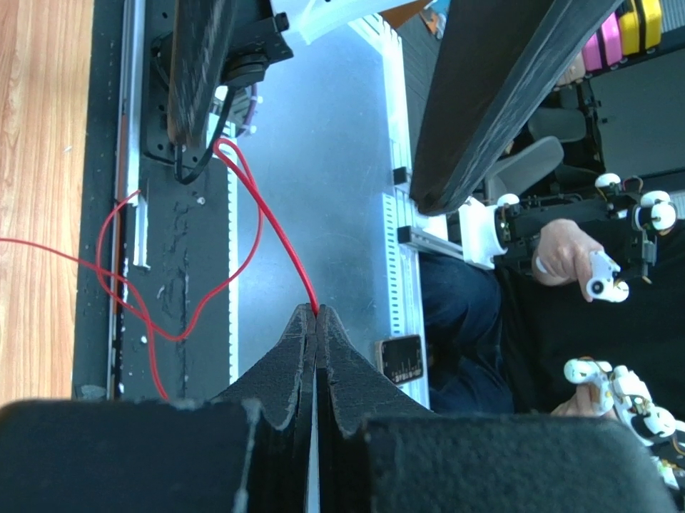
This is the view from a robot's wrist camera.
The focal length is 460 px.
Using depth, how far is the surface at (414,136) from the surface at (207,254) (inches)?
About 23.3 inches, straight-line.

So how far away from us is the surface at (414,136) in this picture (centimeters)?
About 92.6 centimeters.

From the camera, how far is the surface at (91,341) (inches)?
Estimated at 14.3 inches.

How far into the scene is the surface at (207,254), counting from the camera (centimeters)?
Roughly 45.9 centimeters.

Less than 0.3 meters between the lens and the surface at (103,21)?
no

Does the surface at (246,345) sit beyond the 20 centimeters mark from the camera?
yes

